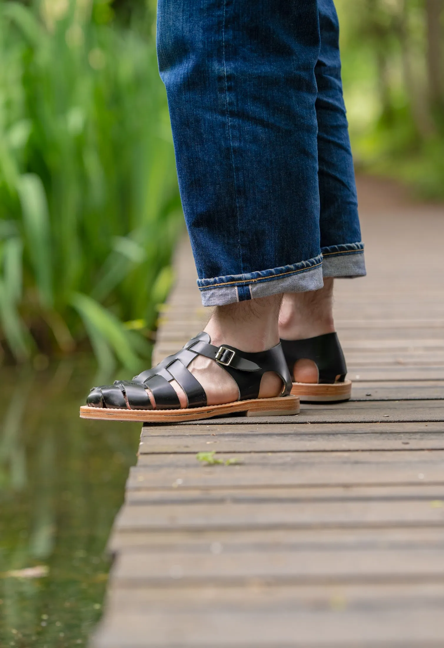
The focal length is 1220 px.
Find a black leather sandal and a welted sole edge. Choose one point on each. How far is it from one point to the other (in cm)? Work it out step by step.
Black leather sandal: at (196, 408), depth ~ 157.1 cm
Welted sole edge: at (199, 413), depth ~ 157.8 cm
Offset across the image ~ 0.7 cm
Depth offset = 157.8 - 157.1 = 0.7 cm
Straight-line distance = sqrt(offset across the image**2 + depth offset**2) = sqrt(0.7**2 + 0.7**2) = 1.0 cm
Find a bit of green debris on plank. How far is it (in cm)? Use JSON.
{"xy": [214, 460], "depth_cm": 140.7}
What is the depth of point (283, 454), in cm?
144.0
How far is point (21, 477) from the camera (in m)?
2.350
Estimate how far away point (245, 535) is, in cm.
123.7
